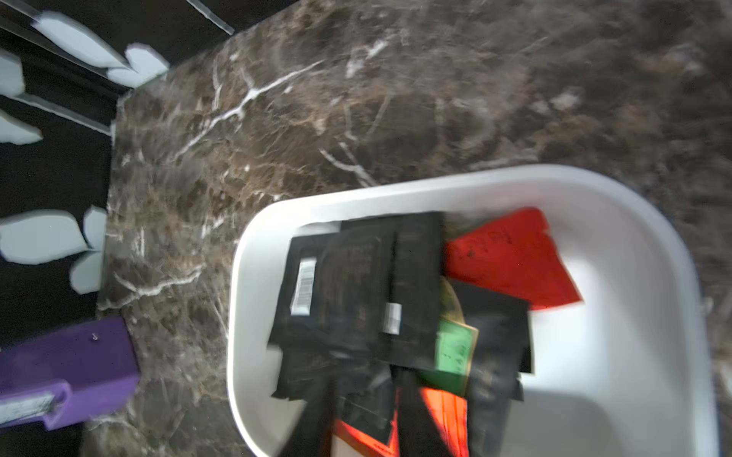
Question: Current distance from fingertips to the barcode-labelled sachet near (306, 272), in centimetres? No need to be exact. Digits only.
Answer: 10

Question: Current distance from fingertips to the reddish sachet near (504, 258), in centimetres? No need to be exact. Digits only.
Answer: 11

